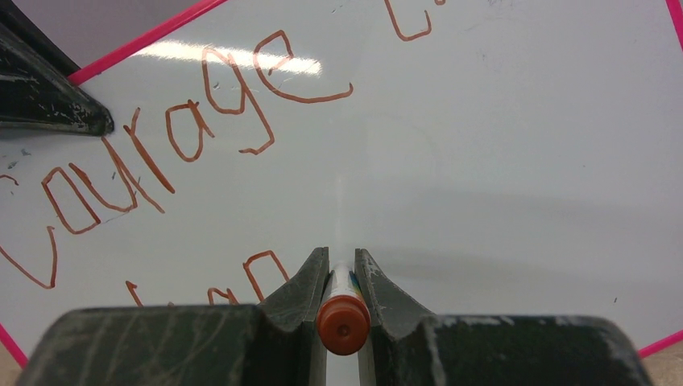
Who is nearer to the camera, point <341, 294> or point <134, 190>? -> That would be point <341, 294>.
Distance of point <515, 174> from the lens? -> Its depth is about 190 mm.
Estimate the real-world distance between point <520, 287> and point <134, 190>. -> My estimate is 224 mm.
Which is farther away in this picture, point <568, 223> or point <203, 319>? -> Probably point <568, 223>.
How far does point <107, 159> lie from the point of view of this shot? -> Close to 188 mm.
How far does the camera sit from point <520, 287>? -> Point <520, 287> sits about 201 mm away.
